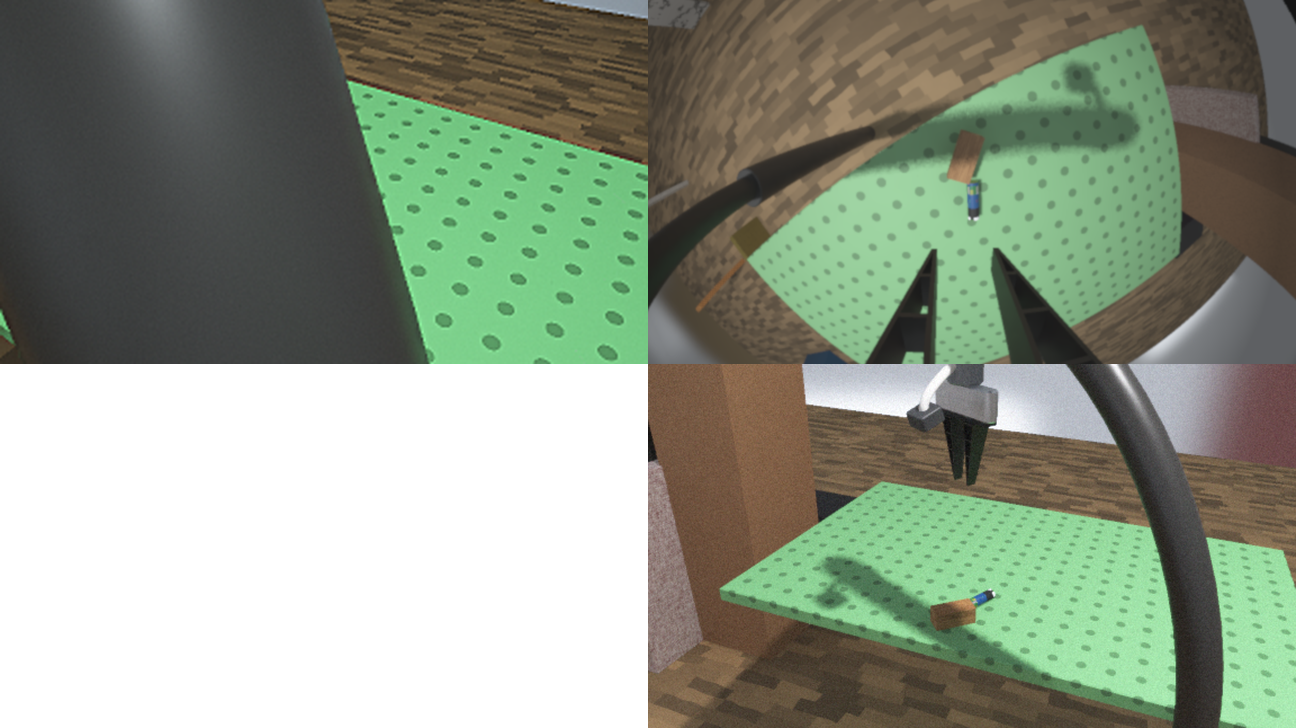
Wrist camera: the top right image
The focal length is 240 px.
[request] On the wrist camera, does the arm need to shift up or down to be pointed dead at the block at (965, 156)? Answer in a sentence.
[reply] Go up to aim at the block at (965, 156).
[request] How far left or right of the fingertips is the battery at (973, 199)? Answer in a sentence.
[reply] It's 34mm to the right.
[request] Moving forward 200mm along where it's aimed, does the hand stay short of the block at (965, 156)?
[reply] Yes.
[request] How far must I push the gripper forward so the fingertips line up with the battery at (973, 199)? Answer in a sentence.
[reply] The battery at (973, 199) is 272mm ahead.
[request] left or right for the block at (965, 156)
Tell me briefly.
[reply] Right, judging by the image.
